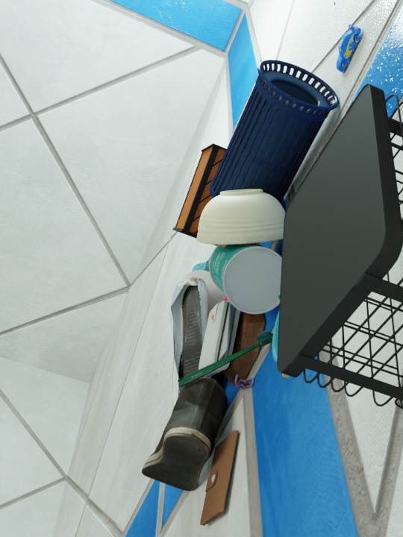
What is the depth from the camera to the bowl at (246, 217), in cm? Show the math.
Edges: (199, 219), (285, 214)
Real size across the view ≈ 13.5 cm
Size in the image = √((285 − 199)² + (219 − 214)²) = 86 px
Focal length ≈ 680 px
Distance = focal length × real size ÷ size in the image = 680 × 13.5 ÷ 86 = 106.7 cm
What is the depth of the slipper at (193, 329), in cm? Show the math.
Edges: (213, 282), (178, 379)
Real size across the view ≈ 17.9 cm
Size in the image = √((213 − 178)² + (379 − 282)²) = 103 px
Distance = focal length × real size ÷ size in the image = 680 × 17.9 ÷ 103 = 118.2 cm
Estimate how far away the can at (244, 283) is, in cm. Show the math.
Edges: (207, 267), (281, 267)
Real size across the view ≈ 11.5 cm
Size in the image = 281 − 207 = 74 px
Distance = focal length × real size ÷ size in the image = 680 × 11.5 ÷ 74 = 105.7 cm
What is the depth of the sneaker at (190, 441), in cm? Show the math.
Edges: (211, 377), (167, 484)
Real size across the view ≈ 18.7 cm
Size in the image = √((211 − 167)² + (484 − 377)²) = 116 px
Distance = focal length × real size ÷ size in the image = 680 × 18.7 ÷ 116 = 109.6 cm
